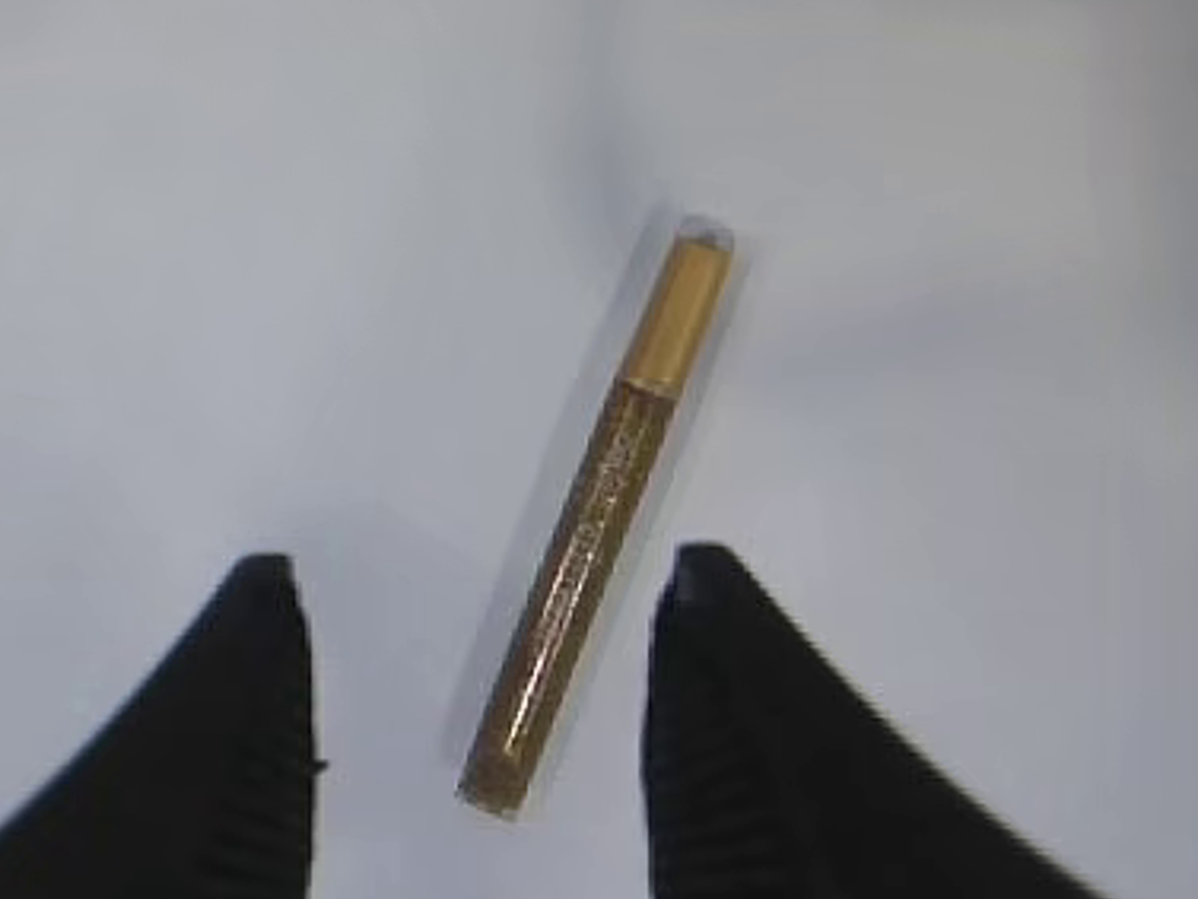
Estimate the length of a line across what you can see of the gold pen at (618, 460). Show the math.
Actual span ≈ 13.3 cm
Edges: (482, 809), (709, 229)
Span in pixels = √((709 − 482)² + (809 − 229)²) = 623 px
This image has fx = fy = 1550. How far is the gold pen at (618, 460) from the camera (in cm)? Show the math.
Depth = focal length × actual span / span in pixels = 1550 × 13.3 / 623 = 33.1 cm
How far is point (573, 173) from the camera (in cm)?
33.5
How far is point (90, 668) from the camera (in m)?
0.37
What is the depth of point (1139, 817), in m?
0.31
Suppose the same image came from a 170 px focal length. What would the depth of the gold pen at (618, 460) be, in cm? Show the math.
Depth = focal length × actual span / span in pixels = 170 × 13.3 / 623 = 3.6 cm
